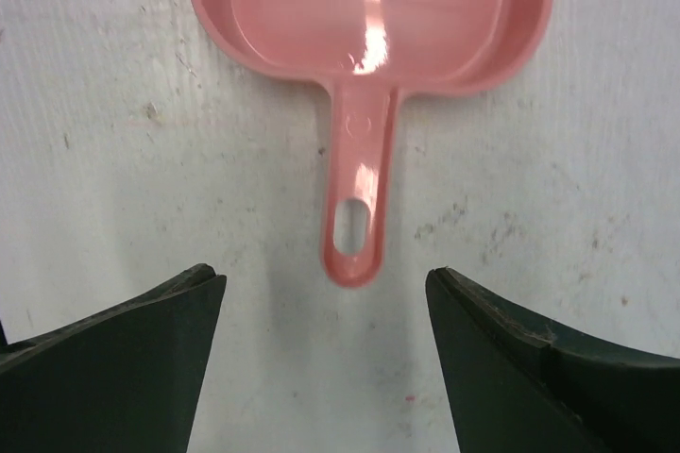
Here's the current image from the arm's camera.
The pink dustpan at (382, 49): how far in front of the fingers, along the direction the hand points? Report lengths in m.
The pink dustpan at (382, 49): 0.097 meters.
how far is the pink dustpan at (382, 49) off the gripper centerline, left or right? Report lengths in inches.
For the pink dustpan at (382, 49): 1.0 inches right.
